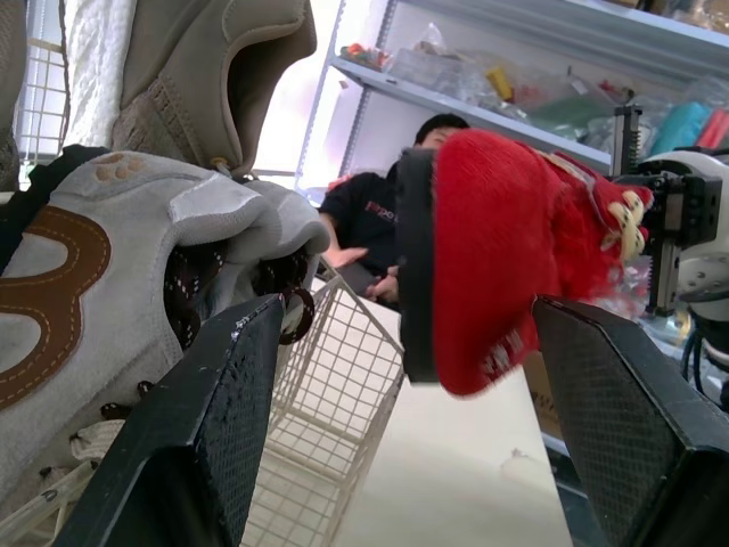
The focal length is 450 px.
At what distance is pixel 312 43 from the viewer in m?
0.227

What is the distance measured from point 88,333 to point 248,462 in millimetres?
62

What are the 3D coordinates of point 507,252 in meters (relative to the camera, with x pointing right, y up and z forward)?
(0.032, 0.004, 0.102)

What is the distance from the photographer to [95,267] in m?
0.119

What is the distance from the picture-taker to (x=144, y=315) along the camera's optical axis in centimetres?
11.6

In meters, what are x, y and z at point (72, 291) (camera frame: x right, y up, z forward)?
(-0.077, -0.006, 0.116)

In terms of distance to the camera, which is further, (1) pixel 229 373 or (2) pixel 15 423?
(2) pixel 15 423

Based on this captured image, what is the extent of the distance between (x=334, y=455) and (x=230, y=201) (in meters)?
0.262

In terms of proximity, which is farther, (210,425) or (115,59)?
(115,59)

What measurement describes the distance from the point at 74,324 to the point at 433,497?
0.311 meters

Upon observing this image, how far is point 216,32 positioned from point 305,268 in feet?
0.363

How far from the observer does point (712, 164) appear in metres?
0.231

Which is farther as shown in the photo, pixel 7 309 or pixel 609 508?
pixel 7 309

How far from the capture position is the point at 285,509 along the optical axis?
0.283 meters

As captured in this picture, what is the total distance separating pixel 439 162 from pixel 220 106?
5.55 inches

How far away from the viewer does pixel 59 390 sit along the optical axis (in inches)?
4.13

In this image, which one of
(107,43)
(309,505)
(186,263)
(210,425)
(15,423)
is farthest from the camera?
(309,505)

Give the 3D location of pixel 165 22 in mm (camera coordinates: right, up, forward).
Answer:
(-84, 104, 185)

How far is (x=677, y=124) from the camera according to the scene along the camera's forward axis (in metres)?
1.244

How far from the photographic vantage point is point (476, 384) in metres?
0.112

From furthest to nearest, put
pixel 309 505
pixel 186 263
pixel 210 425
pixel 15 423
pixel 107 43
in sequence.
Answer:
pixel 309 505, pixel 107 43, pixel 186 263, pixel 15 423, pixel 210 425

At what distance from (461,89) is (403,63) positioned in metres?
0.205

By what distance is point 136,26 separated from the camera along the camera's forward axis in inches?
7.30
